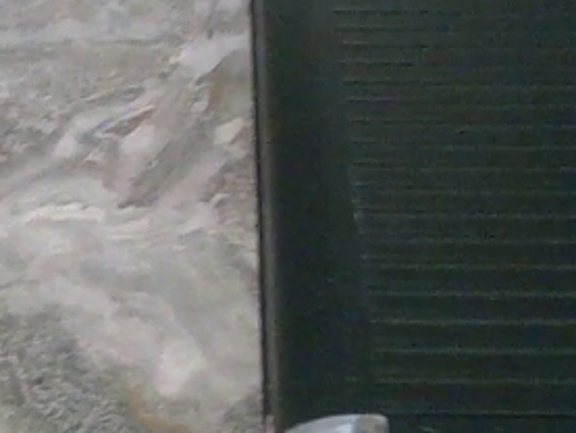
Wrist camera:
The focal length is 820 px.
(1) Tell me how far into the scene the surface at (315, 86) sits, measured from the camera. No need to be exact.
Solution: 6 in
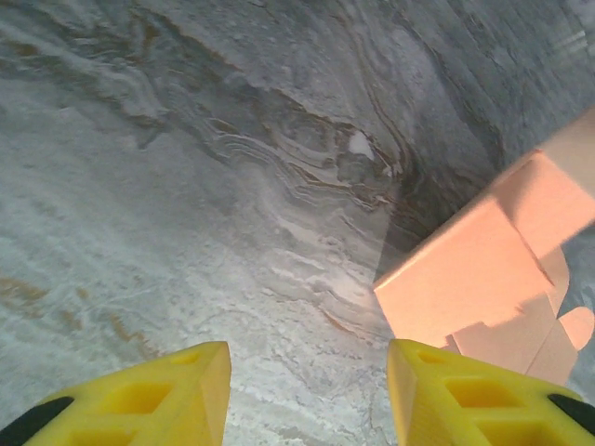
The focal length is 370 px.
(2) Tell me how far into the scene the surface at (330, 270) sits, measured from the camera. No need to be exact.
Solution: 8 in
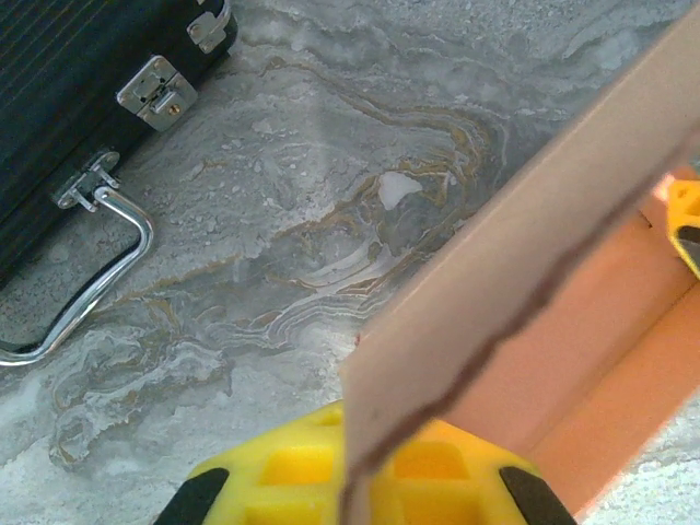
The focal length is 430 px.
(3) Tell me how far into the scene the surface at (223, 400) sits, measured from the camera. No need to be exact.
Solution: 9 in
